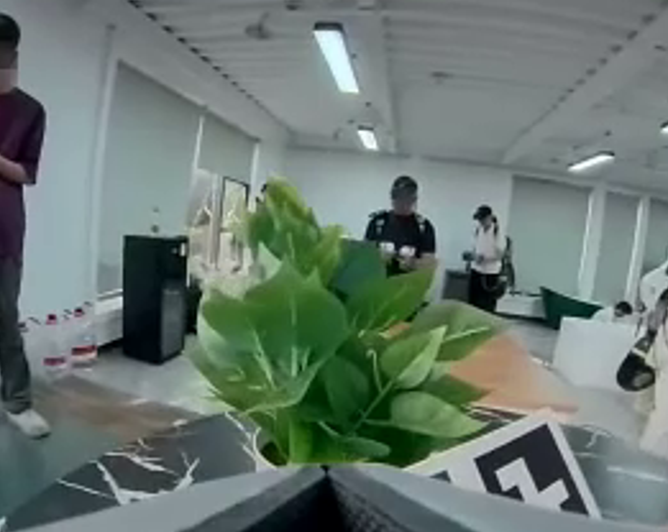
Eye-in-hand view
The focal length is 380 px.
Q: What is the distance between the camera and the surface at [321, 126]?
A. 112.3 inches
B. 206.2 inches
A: B. 206.2 inches
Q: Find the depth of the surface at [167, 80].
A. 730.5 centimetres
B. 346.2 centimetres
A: B. 346.2 centimetres
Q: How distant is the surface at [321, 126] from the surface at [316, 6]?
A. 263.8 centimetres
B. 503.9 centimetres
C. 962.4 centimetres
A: A. 263.8 centimetres
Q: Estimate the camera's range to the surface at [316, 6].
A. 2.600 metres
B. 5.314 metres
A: A. 2.600 metres
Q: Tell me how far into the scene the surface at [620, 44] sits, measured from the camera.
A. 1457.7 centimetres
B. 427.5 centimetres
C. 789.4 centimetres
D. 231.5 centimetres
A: D. 231.5 centimetres
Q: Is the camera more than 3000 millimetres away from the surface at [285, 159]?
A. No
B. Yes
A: B. Yes
